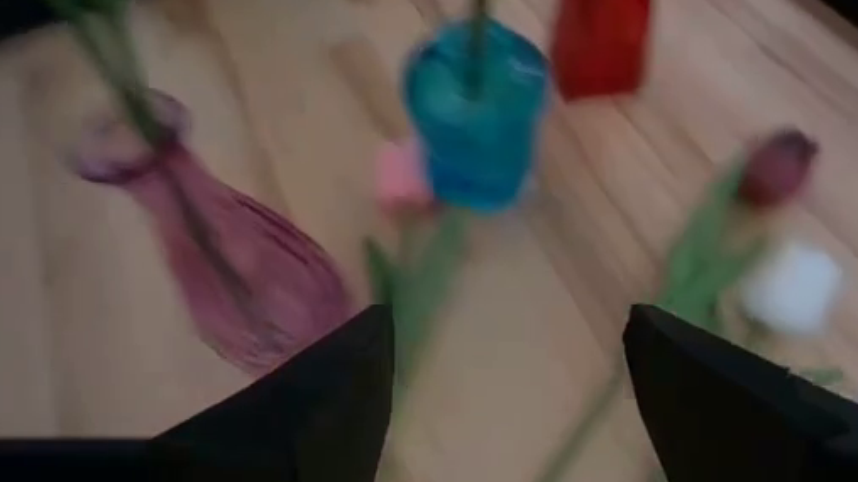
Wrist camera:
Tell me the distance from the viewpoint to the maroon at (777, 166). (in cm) 27.6 cm.
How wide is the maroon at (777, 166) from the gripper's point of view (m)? 0.032 m.
